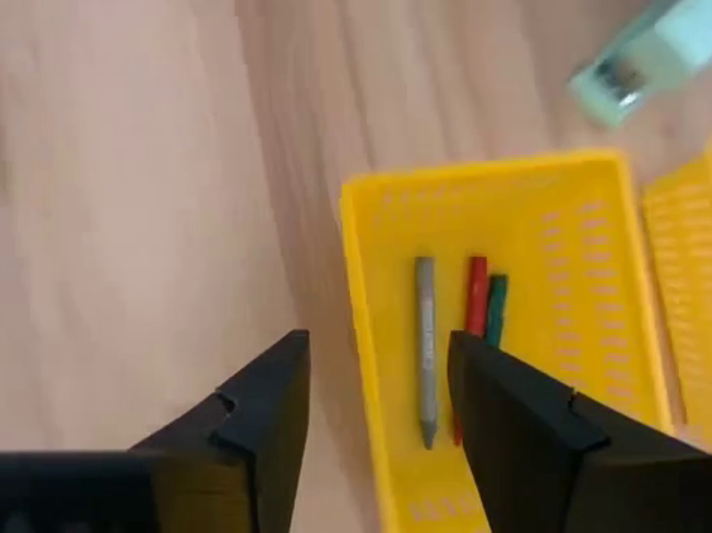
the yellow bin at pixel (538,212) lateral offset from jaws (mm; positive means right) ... 80
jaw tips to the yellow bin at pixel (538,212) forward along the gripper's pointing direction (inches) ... 4.8
